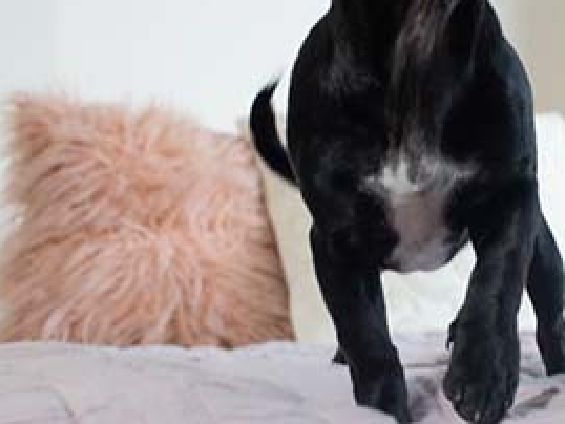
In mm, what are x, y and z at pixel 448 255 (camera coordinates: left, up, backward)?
(-90, -23, -620)

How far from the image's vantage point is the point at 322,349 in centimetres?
109

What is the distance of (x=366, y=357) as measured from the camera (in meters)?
0.61

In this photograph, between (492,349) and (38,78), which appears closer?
(492,349)

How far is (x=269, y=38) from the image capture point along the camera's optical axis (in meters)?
2.14

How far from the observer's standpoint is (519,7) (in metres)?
2.32

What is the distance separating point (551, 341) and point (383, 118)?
8.3 inches

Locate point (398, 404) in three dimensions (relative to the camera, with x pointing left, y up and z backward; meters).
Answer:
(-0.06, -0.10, -0.60)

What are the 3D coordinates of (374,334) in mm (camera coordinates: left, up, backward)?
(-49, -65, -606)

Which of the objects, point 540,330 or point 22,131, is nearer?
point 540,330

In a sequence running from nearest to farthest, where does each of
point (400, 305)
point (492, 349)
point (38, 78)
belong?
point (492, 349)
point (400, 305)
point (38, 78)

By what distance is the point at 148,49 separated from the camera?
82.9 inches

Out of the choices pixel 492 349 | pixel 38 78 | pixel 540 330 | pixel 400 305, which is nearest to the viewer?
pixel 492 349

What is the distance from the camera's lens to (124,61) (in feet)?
6.88

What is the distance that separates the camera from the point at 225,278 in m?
1.53

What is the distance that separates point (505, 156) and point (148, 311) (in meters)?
0.95

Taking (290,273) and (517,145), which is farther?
(290,273)

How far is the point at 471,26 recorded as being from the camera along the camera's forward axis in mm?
585

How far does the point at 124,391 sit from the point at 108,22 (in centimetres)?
159

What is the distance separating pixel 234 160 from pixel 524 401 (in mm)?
1051

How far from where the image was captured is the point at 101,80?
208 cm

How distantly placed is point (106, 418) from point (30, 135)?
1081 millimetres

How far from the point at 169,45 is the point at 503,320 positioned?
1603 mm
